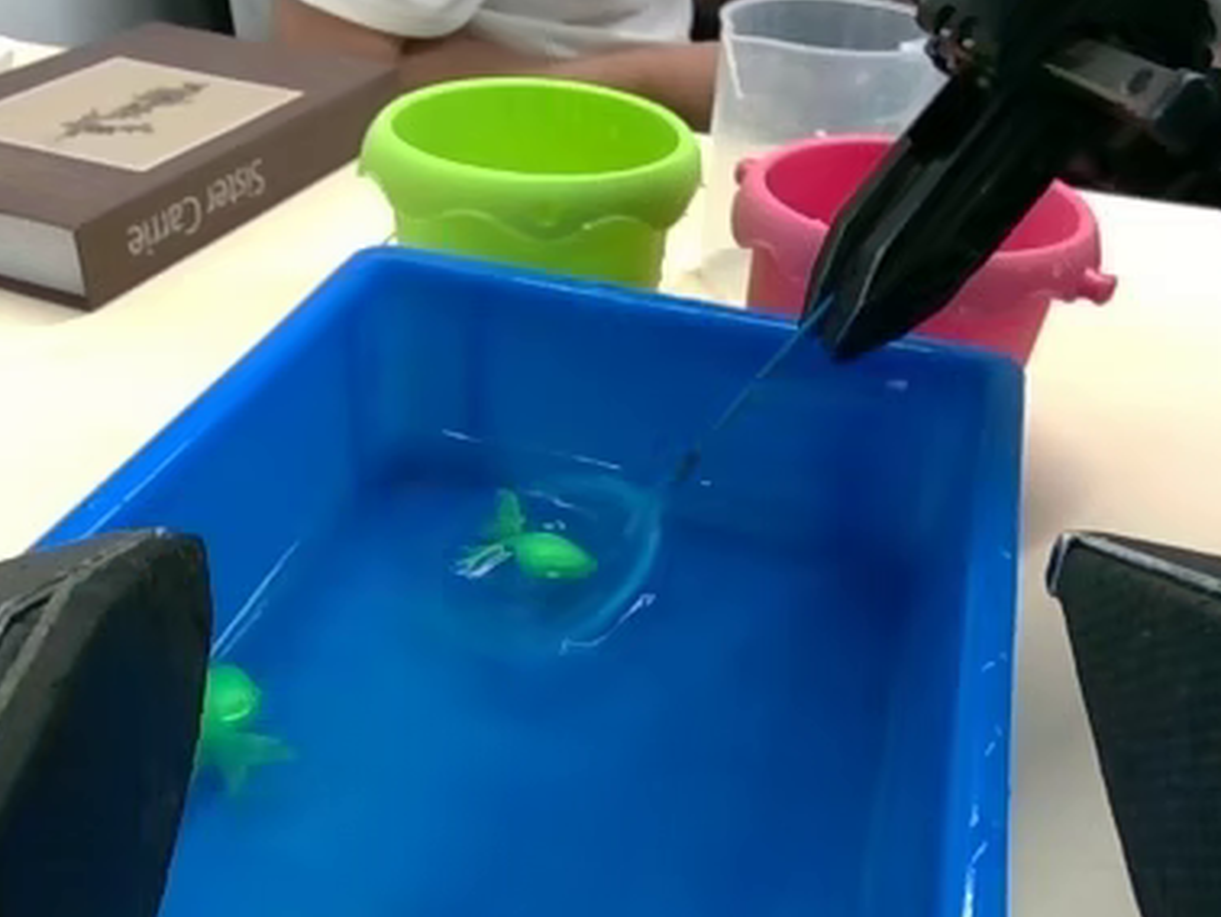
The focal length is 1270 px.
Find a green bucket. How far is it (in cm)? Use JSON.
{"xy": [550, 143], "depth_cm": 47.2}
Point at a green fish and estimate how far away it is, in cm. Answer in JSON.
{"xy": [550, 556], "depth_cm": 35.0}
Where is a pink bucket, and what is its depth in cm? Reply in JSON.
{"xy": [815, 169], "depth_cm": 42.9}
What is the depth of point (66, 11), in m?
0.874
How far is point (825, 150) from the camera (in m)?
0.430
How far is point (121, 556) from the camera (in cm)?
8.0
